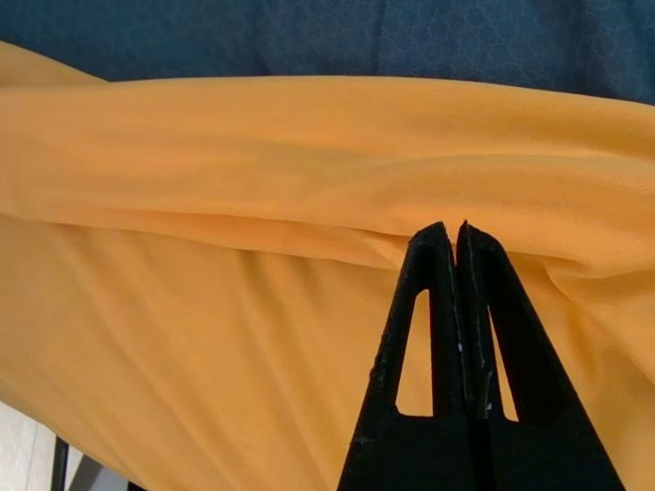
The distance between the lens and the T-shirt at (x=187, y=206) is 259 millimetres.
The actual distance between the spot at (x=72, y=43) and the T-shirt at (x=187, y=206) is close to 108 millimetres.
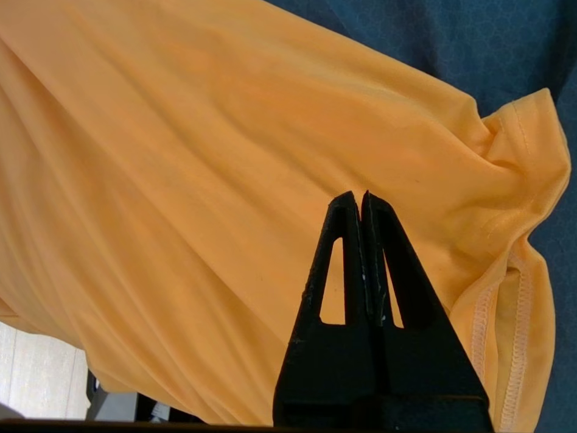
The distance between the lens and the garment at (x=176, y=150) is 256 millimetres.
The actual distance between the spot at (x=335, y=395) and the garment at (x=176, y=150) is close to 214 millimetres.
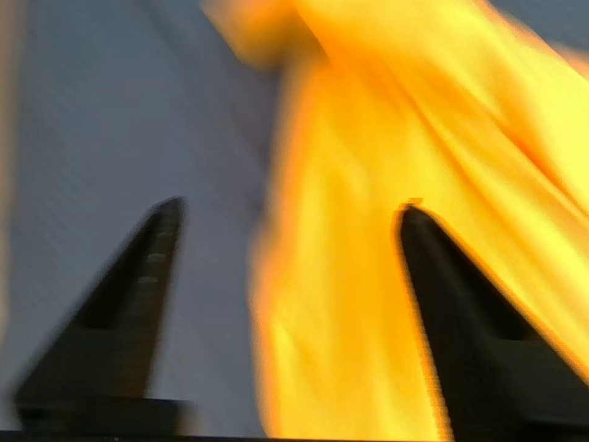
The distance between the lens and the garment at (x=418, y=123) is 212 millimetres.
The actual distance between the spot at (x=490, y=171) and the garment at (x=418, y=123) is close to 45 millimetres.
